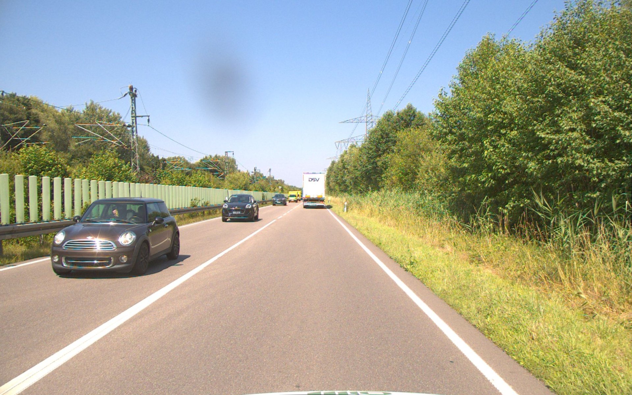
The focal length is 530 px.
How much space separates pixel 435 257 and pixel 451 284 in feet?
12.5

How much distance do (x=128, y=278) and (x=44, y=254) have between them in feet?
16.4

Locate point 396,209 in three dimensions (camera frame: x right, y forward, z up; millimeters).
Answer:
(3727, 26409, -710)

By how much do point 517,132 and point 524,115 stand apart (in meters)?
1.00

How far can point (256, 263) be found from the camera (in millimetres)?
12009

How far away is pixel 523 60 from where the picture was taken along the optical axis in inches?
559

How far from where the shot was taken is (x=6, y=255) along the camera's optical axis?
13.1 metres

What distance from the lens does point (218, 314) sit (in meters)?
6.84

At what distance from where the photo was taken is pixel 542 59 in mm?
14311

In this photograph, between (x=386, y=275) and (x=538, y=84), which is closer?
(x=386, y=275)

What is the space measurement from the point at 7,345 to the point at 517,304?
243 inches

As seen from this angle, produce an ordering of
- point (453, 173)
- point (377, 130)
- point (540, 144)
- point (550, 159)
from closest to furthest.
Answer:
1. point (550, 159)
2. point (540, 144)
3. point (453, 173)
4. point (377, 130)

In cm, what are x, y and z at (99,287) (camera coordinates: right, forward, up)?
(-366, 879, -147)

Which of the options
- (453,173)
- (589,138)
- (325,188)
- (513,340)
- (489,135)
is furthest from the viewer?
(325,188)

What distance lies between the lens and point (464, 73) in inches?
893

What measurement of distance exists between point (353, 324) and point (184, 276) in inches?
180

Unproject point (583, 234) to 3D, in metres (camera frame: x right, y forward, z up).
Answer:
(4.22, 8.55, -0.61)

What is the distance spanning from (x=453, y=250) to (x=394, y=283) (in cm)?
596

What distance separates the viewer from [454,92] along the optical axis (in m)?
22.2

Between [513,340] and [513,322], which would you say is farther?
[513,322]

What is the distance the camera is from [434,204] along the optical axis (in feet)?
88.8

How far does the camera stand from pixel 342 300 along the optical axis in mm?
7956

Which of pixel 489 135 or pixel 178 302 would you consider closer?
pixel 178 302
